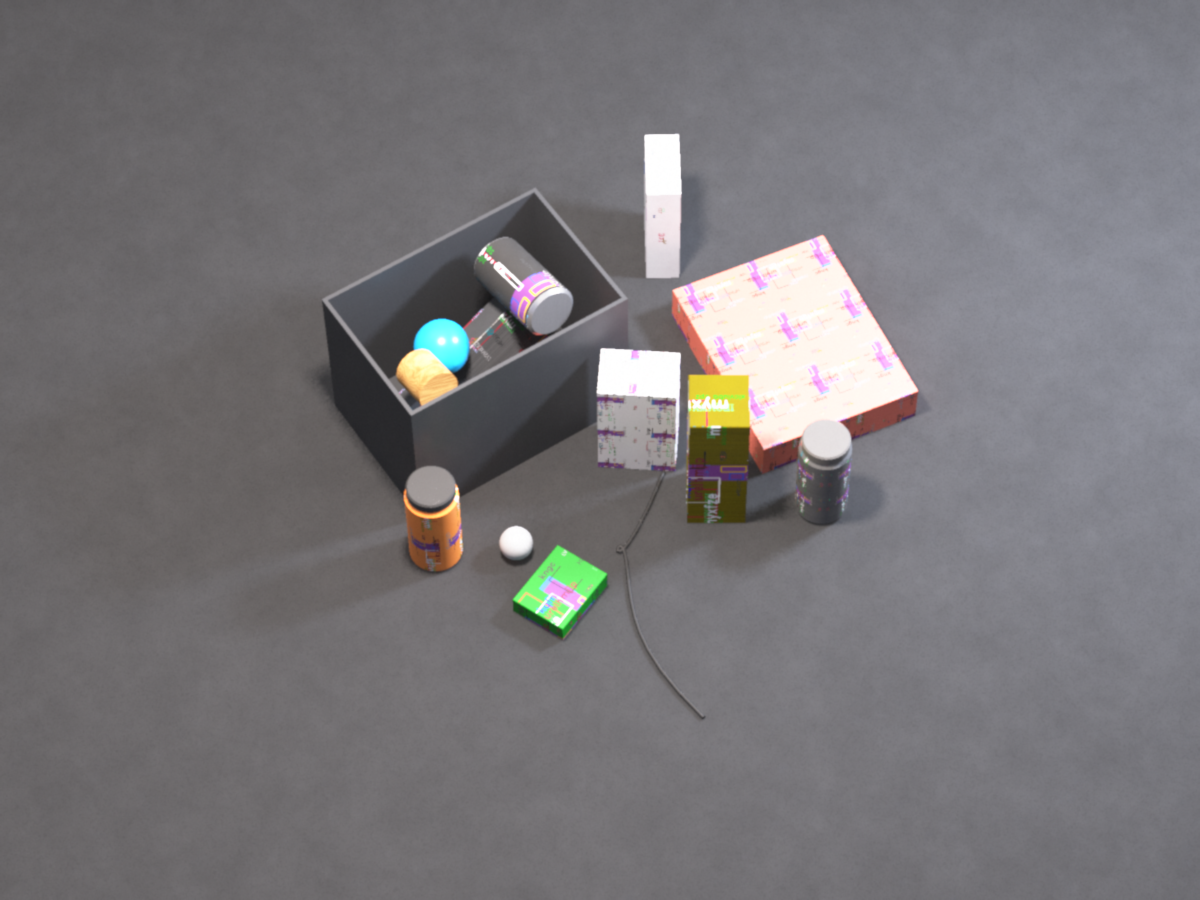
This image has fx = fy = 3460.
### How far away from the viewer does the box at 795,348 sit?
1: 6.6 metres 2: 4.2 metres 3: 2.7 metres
2

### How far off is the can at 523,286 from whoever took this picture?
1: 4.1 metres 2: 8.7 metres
1

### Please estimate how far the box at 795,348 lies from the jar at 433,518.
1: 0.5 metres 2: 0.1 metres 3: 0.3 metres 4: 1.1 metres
1

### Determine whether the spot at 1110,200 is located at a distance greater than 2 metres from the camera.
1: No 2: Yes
2

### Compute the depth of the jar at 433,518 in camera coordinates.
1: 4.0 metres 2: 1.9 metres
1

